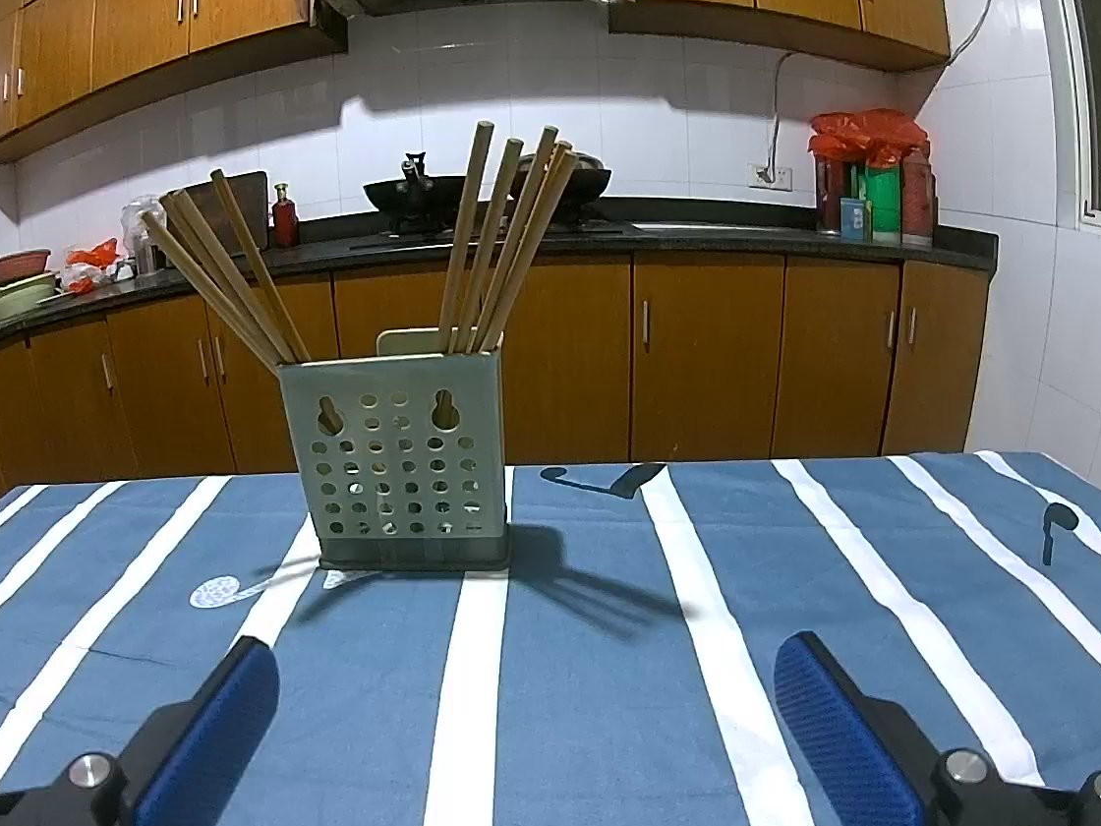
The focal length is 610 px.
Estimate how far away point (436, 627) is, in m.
0.334
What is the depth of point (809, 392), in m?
1.556
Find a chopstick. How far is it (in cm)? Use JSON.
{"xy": [561, 168], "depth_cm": 24.8}
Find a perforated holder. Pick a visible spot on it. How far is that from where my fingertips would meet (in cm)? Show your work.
Where the fingertips would meet: at (533, 642), depth ≈ 12.9 cm
Perforated holder: at (397, 440), depth ≈ 34.8 cm
Ahead = object depth − fingertip depth = 34.8 − 12.9 = 21.9 cm
Right of the fingertips ≈ -7.8 cm
Down from the fingertips ≈ -5.7 cm
Distance = √(ahead² + right² + down²) = √(21.9² + (-7.8)² + (-5.7)²) = 23.9 cm
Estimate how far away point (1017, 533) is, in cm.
38.1
